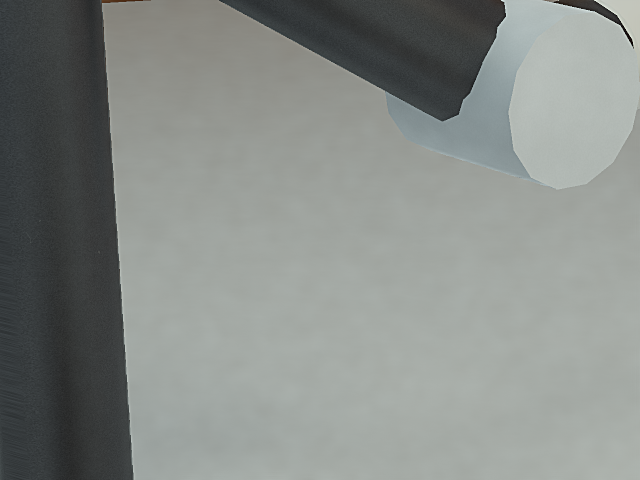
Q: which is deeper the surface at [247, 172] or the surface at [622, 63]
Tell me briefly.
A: the surface at [247, 172]
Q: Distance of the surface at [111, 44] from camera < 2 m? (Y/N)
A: N.
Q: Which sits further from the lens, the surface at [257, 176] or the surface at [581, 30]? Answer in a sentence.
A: The surface at [257, 176] lies farther out.
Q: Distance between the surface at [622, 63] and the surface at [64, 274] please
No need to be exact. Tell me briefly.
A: About 0.3 m.
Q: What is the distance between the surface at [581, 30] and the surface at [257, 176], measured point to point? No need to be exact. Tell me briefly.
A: Close to 1.4 m.
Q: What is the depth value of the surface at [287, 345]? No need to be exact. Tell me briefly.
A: Roughly 1.9 m from the viewpoint.
